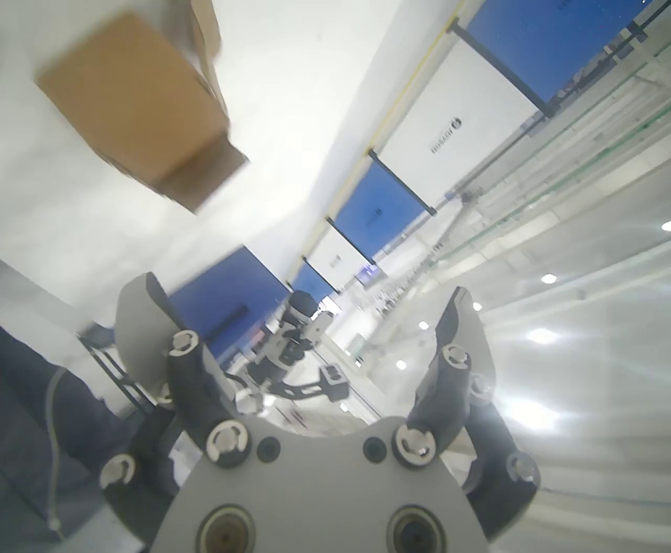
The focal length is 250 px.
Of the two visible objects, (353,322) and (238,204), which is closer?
(238,204)

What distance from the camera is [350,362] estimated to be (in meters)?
6.625

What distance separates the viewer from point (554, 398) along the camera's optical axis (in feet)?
12.626

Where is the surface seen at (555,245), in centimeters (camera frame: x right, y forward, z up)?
(413.9, 433.3, 54.6)

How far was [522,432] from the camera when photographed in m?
4.310

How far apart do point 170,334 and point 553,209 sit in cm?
617.6

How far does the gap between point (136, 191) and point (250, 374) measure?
0.284 metres

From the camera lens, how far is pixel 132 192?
28.7 cm

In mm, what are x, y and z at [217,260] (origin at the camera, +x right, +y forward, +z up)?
(-279, 644, 40)

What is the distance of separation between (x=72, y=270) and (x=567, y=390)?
564.4 centimetres

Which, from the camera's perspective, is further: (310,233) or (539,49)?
(310,233)

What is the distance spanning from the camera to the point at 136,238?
1.148ft

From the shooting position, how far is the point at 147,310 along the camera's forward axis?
0.292 feet

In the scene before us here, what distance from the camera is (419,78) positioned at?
2.589 meters

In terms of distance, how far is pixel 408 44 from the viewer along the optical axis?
1920 mm

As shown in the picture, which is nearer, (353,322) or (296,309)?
(296,309)

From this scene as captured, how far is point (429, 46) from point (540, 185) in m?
3.666

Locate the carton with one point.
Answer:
(136,105)
